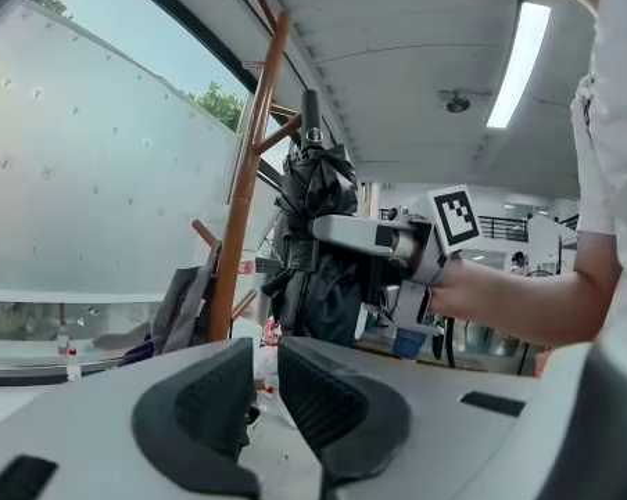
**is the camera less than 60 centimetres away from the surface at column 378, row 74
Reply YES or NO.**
NO

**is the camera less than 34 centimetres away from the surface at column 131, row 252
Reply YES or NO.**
NO

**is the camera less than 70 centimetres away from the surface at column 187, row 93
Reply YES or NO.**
NO

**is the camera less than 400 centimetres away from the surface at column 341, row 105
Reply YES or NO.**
YES

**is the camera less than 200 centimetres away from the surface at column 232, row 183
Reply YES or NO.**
YES

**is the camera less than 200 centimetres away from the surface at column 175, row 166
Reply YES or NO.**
YES

